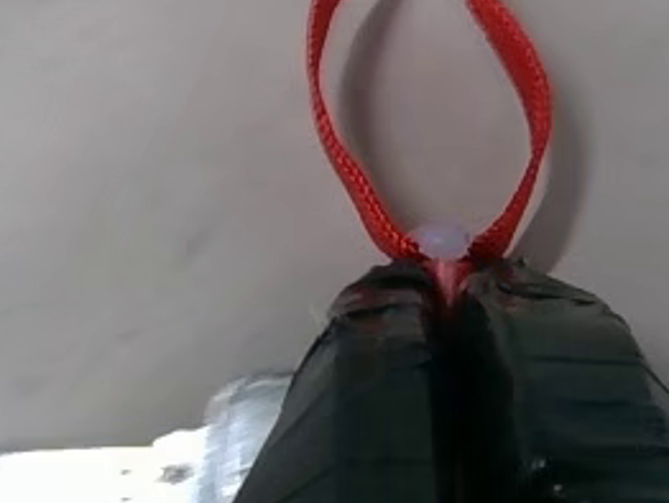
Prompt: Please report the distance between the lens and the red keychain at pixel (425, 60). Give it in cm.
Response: 12

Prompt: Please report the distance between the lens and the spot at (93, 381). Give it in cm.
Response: 11

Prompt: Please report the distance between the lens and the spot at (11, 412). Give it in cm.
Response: 11

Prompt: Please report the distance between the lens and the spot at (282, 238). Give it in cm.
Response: 12

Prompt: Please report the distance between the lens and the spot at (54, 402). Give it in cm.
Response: 11

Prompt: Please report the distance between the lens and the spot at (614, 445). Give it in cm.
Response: 7

